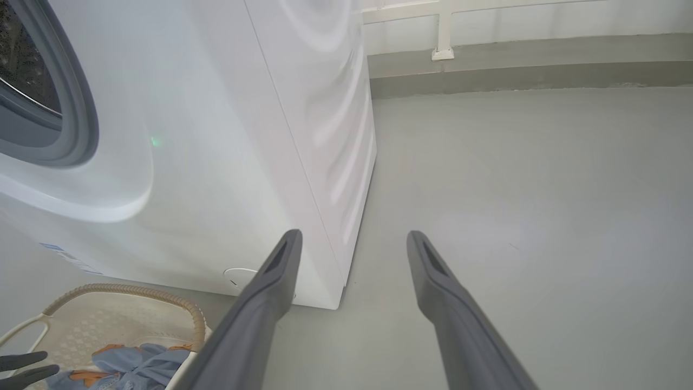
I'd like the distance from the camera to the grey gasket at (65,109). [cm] 23.2 cm
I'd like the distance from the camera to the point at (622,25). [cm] 82.0 cm
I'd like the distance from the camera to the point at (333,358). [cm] 39.1 cm
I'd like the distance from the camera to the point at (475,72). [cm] 81.0 cm
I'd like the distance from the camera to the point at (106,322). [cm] 41.3 cm
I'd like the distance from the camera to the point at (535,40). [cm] 90.0 cm
